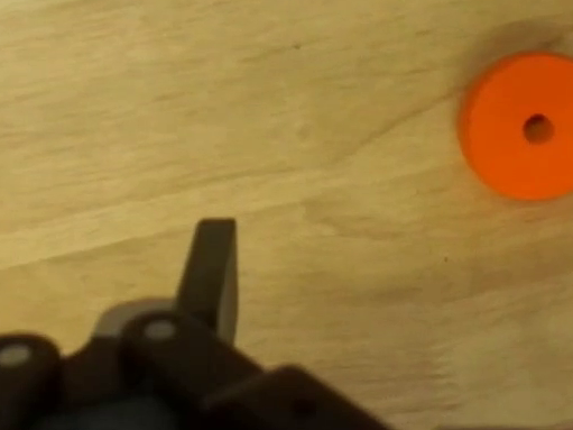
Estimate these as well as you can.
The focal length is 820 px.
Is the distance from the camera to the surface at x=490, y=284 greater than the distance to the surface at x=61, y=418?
Yes.
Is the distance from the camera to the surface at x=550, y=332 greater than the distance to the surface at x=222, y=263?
Yes.
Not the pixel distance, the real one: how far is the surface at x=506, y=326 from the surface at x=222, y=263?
11.1 centimeters.
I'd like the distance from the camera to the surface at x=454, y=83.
20.7 centimeters.
